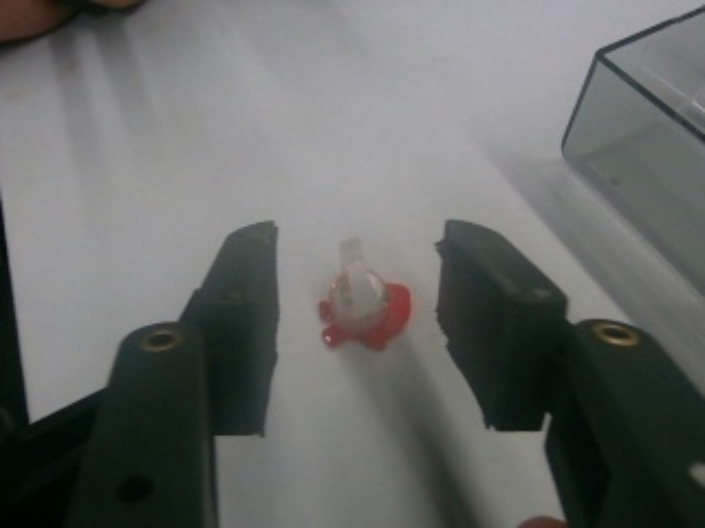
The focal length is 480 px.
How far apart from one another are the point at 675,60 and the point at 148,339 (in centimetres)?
15.5

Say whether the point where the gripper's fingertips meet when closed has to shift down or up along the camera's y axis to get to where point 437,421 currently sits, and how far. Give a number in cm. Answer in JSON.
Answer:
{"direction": "down", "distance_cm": 3.4}

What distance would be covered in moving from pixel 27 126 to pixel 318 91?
0.12 meters

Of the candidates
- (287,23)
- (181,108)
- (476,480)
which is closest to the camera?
(476,480)

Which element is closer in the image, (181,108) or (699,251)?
(699,251)

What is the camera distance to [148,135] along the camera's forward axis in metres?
0.19

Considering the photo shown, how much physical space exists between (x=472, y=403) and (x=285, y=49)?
162 mm

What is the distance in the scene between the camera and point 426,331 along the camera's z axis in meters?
0.14

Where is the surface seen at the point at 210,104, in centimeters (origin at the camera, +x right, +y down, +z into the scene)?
(-5.8, -6.5, 19.1)

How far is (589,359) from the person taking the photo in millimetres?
65

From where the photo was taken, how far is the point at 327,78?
0.19m

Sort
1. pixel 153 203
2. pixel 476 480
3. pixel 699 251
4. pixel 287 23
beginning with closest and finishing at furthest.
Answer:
pixel 476 480
pixel 699 251
pixel 153 203
pixel 287 23

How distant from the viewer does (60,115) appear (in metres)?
0.20

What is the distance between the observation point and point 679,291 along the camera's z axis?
13.8 cm

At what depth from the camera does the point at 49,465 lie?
0.06 metres

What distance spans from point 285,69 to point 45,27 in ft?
0.41

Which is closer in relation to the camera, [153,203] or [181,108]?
[153,203]

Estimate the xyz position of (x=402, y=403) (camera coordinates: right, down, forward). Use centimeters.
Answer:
(1.3, 3.7, 12.8)

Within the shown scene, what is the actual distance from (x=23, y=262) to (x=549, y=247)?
6.90 inches

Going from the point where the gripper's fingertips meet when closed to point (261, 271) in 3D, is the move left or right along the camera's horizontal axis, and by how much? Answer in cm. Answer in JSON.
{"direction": "left", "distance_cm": 1.9}

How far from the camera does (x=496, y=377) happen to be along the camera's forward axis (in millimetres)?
76

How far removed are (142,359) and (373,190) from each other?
0.358ft

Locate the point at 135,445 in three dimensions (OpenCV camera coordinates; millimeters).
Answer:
(-25, 21, 55)

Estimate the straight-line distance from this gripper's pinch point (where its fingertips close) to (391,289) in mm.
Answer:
31

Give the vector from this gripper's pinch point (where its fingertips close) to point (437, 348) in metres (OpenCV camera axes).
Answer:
(0.021, 0.017, 0.022)

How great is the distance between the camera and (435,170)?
0.544 feet

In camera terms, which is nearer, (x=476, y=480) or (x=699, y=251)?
(x=476, y=480)
